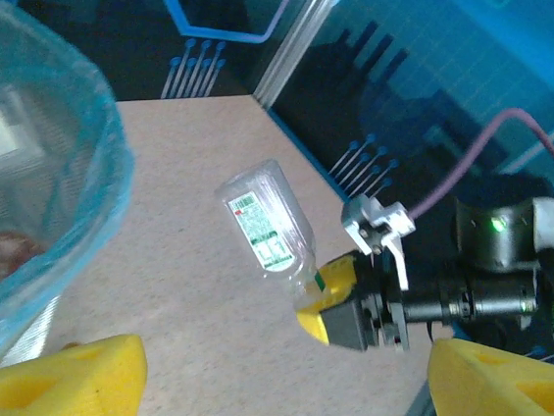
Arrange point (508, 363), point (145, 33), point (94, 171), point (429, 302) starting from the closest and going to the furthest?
point (508, 363), point (94, 171), point (429, 302), point (145, 33)

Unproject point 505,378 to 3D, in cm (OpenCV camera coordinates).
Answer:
(4.1, 3.1, 6.7)

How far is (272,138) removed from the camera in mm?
865

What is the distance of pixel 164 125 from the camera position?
2.332 feet

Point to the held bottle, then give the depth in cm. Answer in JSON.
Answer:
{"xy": [267, 227], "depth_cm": 35.1}

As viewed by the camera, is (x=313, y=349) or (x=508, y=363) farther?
(x=313, y=349)

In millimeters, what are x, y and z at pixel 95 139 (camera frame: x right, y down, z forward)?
(-119, -45, 252)

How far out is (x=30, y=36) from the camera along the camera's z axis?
0.827ft

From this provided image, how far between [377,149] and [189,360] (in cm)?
56.7

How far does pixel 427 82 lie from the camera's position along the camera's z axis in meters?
0.714

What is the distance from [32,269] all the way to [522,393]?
0.590ft

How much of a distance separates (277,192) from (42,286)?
0.206 metres

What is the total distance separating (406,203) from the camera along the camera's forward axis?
79.7 centimetres

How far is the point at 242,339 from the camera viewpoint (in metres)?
0.511

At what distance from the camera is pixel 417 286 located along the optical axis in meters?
0.327

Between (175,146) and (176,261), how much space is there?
24.1 cm

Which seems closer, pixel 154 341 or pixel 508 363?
pixel 508 363

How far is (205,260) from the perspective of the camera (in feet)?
1.848
